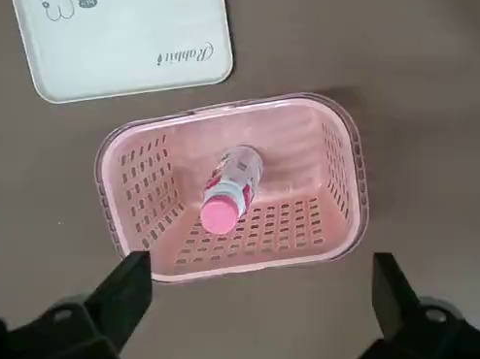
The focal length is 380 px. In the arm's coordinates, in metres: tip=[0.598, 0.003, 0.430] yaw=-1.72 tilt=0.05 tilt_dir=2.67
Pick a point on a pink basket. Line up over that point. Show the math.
Pink basket: pixel (305, 217)
Going straight down, the gripper lands at: (288, 120)
Error right in the picture: about 0.025 m
Error up in the picture: about -0.129 m
Picture right, in the arm's axes = (cos(yaw), sin(yaw)) = (cos(-1.72), sin(-1.72)) = (-0.149, -0.989)
Picture up, in the arm's axes = (-sin(yaw), cos(yaw)) = (0.989, -0.149)
Move = error right * picture right + error up * picture up = 0.025 * (-0.149, -0.989) + (-0.129) * (0.989, -0.149) = (-0.131, -0.006) m
New position = tip + move = (0.598, 0.003) + (-0.131, -0.006) = (0.467, -0.003) m
Length of the move = sqrt((-0.131)^2 + (-0.006)^2) = 0.131 m
Lined up before moving (within 0.02 m)? 0.131 >= 0.02, so no
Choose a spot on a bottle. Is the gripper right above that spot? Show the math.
Bottle: pixel (231, 184)
Going straight down, the gripper lands at: (288, 120)
Error right in the picture: about -0.060 m
Error up in the picture: about -0.051 m
Picture right, in the arm's axes = (cos(yaw), sin(yaw)) = (cos(-1.72), sin(-1.72)) = (-0.149, -0.989)
Picture up, in the arm's axes = (-sin(yaw), cos(yaw)) = (0.989, -0.149)
Move = error right * picture right + error up * picture up = -0.060 * (-0.149, -0.989) + (-0.051) * (0.989, -0.149) = (-0.041, 0.067) m
New position = tip + move = (0.598, 0.003) + (-0.041, 0.067) = (0.557, 0.070) m
Length of the move = sqrt((-0.041)^2 + 0.067^2) = 0.079 m
Lined up (within 0.02 m)? 0.079 >= 0.02, so no
